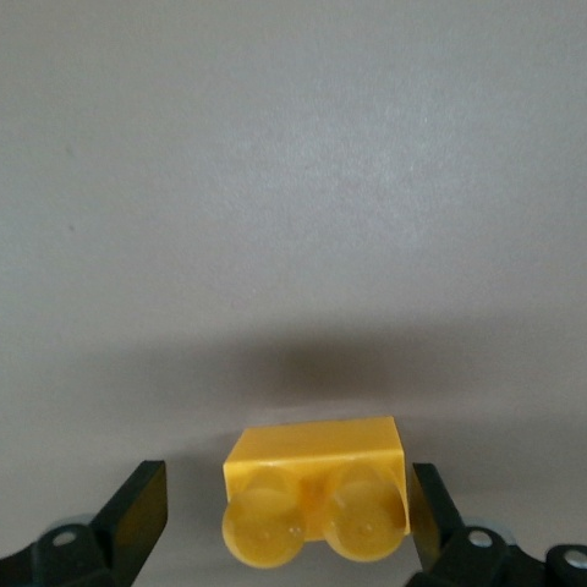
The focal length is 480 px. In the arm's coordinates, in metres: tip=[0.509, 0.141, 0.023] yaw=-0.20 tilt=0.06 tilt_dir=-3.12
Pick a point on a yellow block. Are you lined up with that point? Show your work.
Yellow block: at (311, 479)
Spot straight below the gripper: (289, 478)
Offset right in the image ≈ 0.008 m
Offset up in the image ≈ 0.004 m
Image right, in the arm's axes = (cos(yaw), sin(yaw)) = (cos(-0.20), sin(-0.20)) = (0.980, -0.199)
Image up, in the arm's axes = (-sin(yaw), cos(yaw)) = (0.199, 0.980)
Move = offset right * image right + offset up * image up = 0.008 * (0.980, -0.199) + 0.004 * (0.199, 0.980) = (0.009, 0.002) m
Target = tip + move = (0.509, 0.141) + (0.009, 0.002) = (0.518, 0.143) m
Distance to move = sqrt(0.009^2 + 0.002^2) = 0.009 m
Lined up (within 0.02 m)? 0.009 < 0.02, so yes
